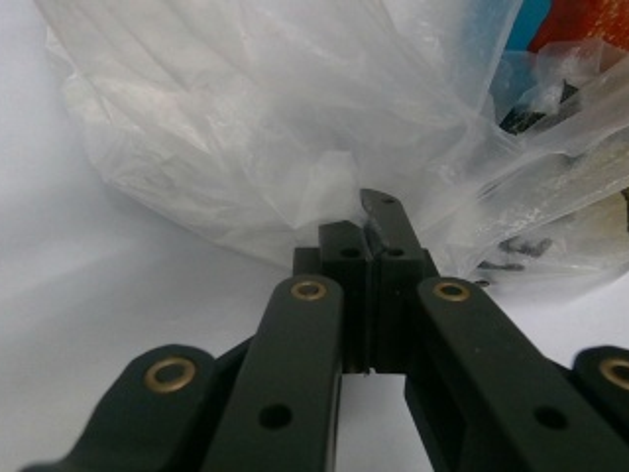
If I'm looking through this camera, how far away is the spot at (390, 431)?
Options: 0.109 m | 0.062 m
0.109 m
Estimate depth: the spot at (423, 262).
Options: 0.273 m | 0.047 m | 0.152 m | 0.084 m
0.084 m
Between the spot at (382, 321) and the spot at (565, 343), how far is it?
Options: 0.099 m | 0.069 m
0.069 m
Say the depth of the spot at (382, 321).
Options: 0.087 m | 0.175 m
0.087 m
Camera-wise, the spot at (565, 343) or the spot at (521, 366), which is closer?
Options: the spot at (565, 343) | the spot at (521, 366)
the spot at (521, 366)
I'd like the distance from the camera to the spot at (358, 343).
Options: 0.059 m | 0.091 m
0.091 m
